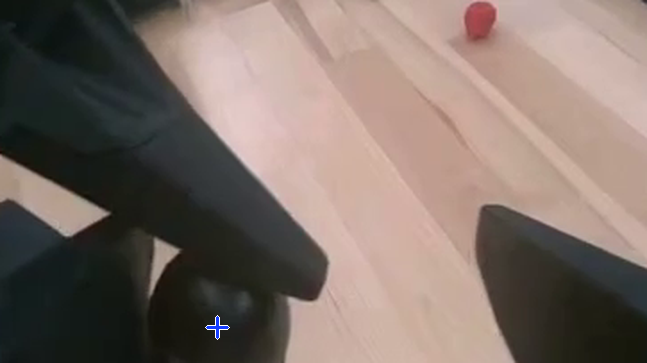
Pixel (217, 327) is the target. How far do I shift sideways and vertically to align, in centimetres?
About 1.9 centimetres left and 0.9 centimetres down.
